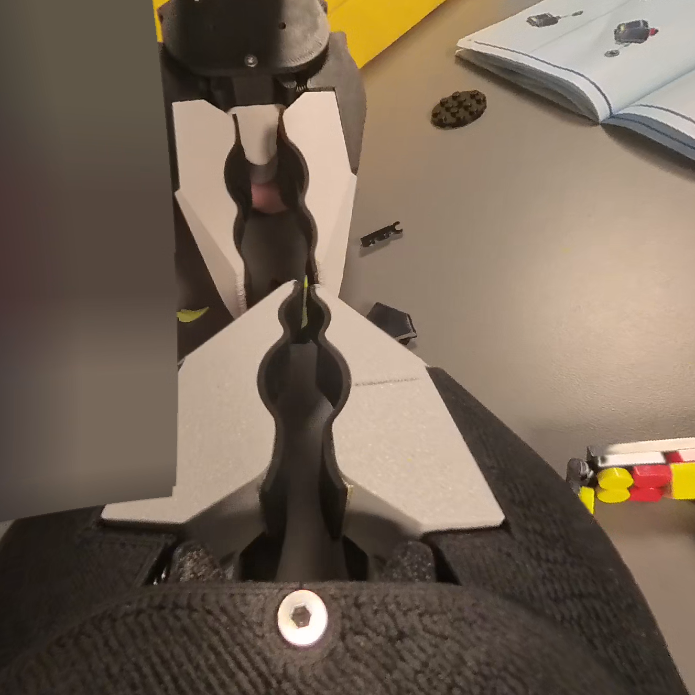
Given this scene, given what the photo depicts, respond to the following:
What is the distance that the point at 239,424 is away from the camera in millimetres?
80

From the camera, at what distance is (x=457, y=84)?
0.279 m

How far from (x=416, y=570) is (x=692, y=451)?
0.101 meters

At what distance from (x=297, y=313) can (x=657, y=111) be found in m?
0.187

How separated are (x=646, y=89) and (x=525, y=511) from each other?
240 mm

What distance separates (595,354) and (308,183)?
12.3 centimetres

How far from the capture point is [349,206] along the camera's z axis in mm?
170

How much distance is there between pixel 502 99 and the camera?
0.254m

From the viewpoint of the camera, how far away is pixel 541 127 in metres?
0.231

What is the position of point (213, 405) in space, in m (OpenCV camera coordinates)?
(-0.028, 0.012, 0.084)

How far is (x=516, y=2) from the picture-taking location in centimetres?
31.1

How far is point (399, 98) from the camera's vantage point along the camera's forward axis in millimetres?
293

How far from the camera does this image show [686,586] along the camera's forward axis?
0.122 metres

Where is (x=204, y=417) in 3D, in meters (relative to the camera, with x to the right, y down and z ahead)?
(-0.029, 0.014, 0.081)

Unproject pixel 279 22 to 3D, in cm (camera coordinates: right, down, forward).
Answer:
(-3.1, -14.2, 17.4)

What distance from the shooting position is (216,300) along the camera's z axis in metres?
0.240
